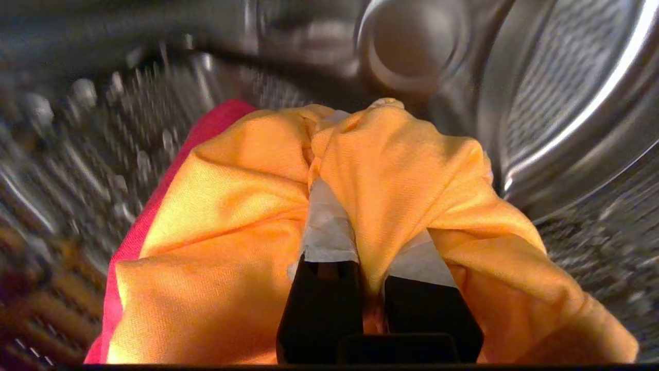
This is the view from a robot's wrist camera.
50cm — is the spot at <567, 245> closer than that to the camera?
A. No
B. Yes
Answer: B. Yes
